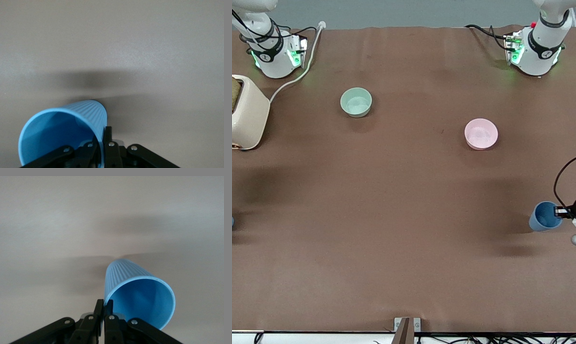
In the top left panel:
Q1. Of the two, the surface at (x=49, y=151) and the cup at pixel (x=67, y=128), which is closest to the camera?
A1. The surface at (x=49, y=151) is closest.

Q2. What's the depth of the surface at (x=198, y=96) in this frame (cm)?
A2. It's roughly 21.6 centimeters from the lens.

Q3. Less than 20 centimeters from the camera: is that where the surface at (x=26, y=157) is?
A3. Yes

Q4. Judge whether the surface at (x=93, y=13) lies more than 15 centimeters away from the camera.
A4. Yes

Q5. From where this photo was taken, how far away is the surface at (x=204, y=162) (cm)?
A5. It's about 22.8 centimeters away.

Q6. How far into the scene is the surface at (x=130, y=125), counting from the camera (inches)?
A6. 9.0 inches.

